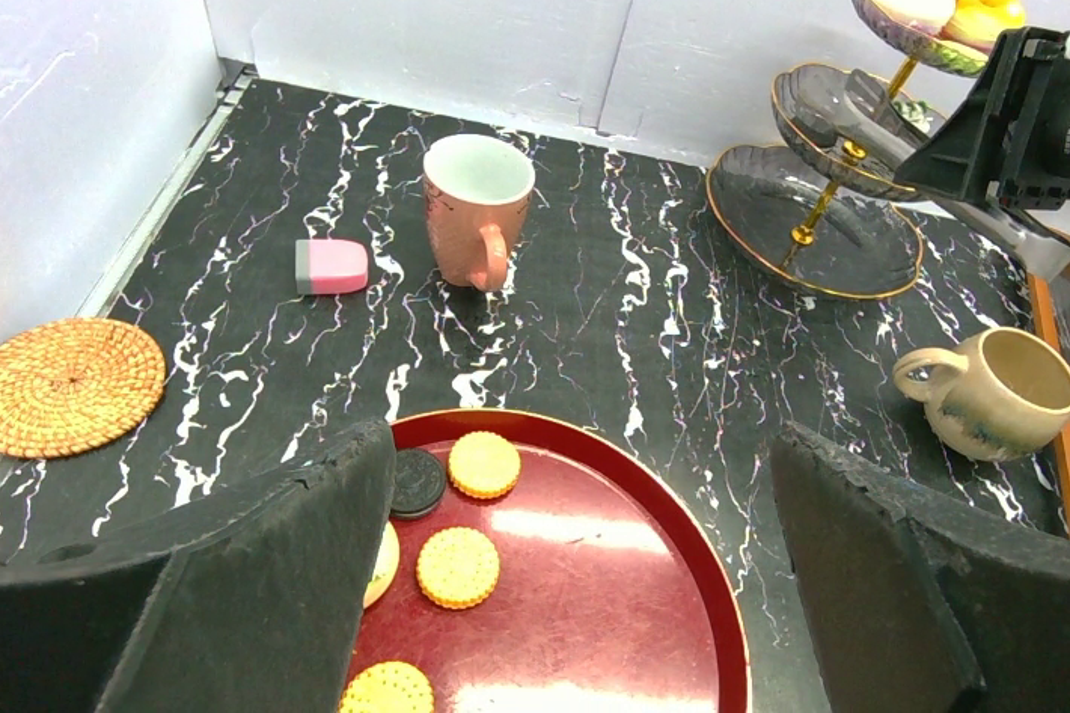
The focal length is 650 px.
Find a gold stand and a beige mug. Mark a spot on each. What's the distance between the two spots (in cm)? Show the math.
Gold stand: at (808, 229), depth ~ 67.9 cm
Beige mug: at (995, 392), depth ~ 49.1 cm
Difference in the image plane ~ 17.9 cm
Depth difference = 67.9 - 49.1 = 18.8 cm
Total distance = sqrt(difference in the image plane**2 + depth difference**2) = sqrt(17.9**2 + 18.8**2) = 26.0 cm
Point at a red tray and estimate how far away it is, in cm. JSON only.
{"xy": [605, 630], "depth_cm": 39.4}
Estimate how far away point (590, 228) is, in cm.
62.6
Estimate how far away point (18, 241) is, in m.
0.42
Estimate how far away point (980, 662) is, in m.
0.07
